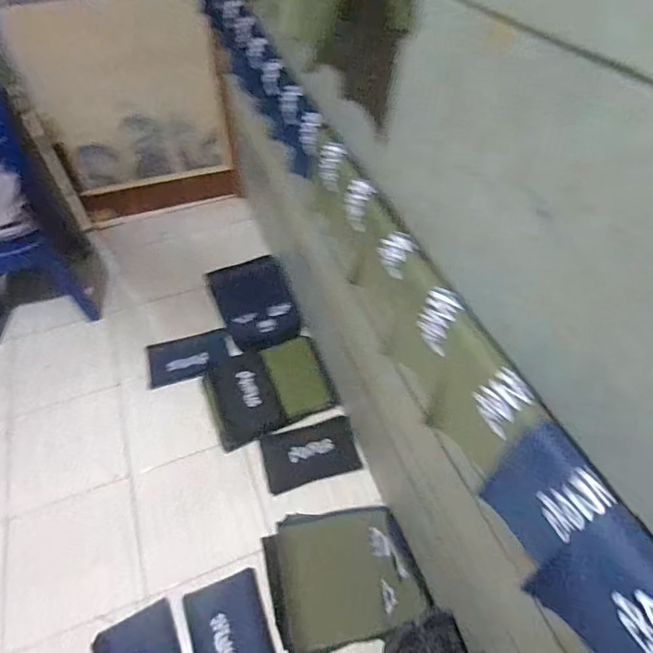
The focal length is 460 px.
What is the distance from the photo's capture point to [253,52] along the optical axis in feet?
3.805

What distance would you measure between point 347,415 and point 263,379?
1.158 ft

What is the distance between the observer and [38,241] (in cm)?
191.6

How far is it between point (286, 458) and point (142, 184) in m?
1.658

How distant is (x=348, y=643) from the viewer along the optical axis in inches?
51.95

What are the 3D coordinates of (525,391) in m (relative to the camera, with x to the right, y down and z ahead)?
(0.216, 0.071, 0.499)

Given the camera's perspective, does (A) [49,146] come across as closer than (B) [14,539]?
No

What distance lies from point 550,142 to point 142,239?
88.74 inches

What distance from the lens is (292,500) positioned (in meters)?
1.573

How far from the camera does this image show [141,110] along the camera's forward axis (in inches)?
87.48

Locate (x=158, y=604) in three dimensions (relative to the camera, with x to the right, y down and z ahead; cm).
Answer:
(-50.9, 84.2, 139.0)

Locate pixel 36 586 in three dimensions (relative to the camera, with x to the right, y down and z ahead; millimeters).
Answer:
(-906, 814, 1435)

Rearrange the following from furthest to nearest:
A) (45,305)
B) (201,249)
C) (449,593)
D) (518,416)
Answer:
1. (201,249)
2. (45,305)
3. (449,593)
4. (518,416)

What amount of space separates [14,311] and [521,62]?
2197 millimetres

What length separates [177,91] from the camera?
86.45 inches

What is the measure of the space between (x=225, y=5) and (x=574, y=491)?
145.5 cm

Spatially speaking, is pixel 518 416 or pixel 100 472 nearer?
pixel 518 416

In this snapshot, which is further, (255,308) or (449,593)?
(255,308)

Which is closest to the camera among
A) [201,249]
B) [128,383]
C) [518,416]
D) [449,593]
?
[518,416]

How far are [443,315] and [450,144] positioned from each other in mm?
228

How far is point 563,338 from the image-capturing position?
0.503 metres

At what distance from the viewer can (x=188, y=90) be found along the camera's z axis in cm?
220.5

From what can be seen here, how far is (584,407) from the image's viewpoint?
0.499 m
